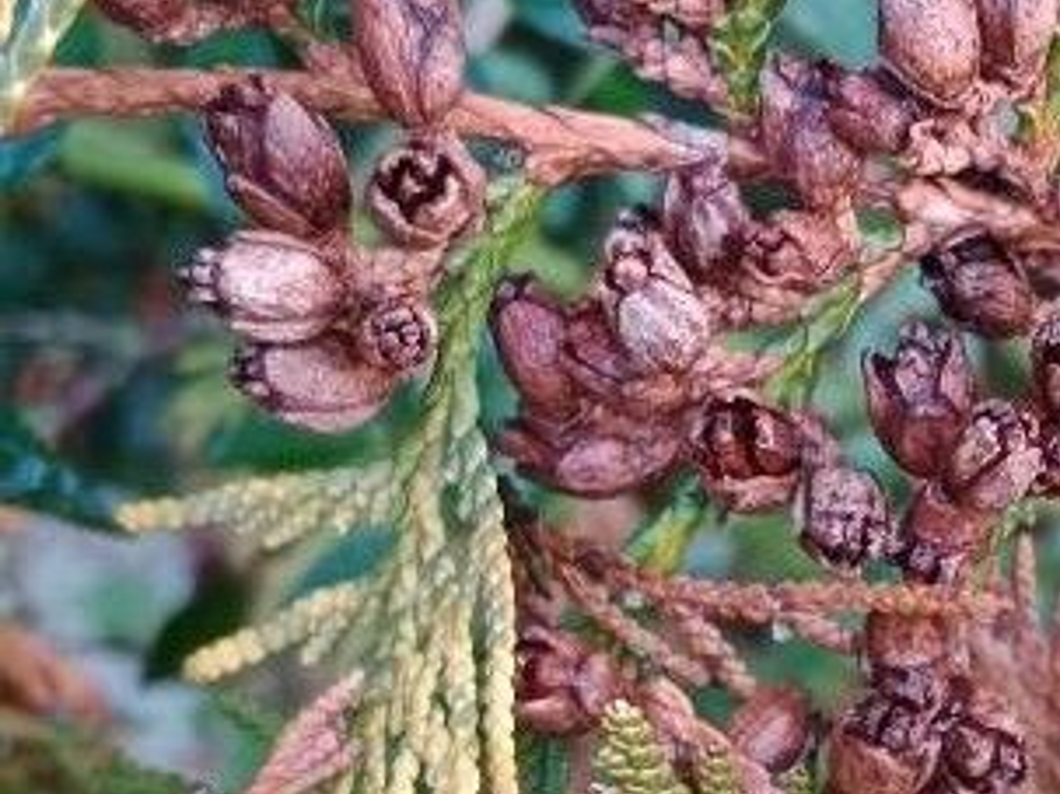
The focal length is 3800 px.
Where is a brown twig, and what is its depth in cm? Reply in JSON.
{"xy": [351, 103], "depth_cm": 25.9}
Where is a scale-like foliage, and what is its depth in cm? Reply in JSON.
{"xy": [411, 645], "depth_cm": 25.0}
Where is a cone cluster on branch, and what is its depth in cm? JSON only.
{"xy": [306, 215], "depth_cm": 24.8}
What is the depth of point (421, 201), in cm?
25.0
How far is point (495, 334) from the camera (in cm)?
25.3
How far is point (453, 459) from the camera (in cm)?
25.4
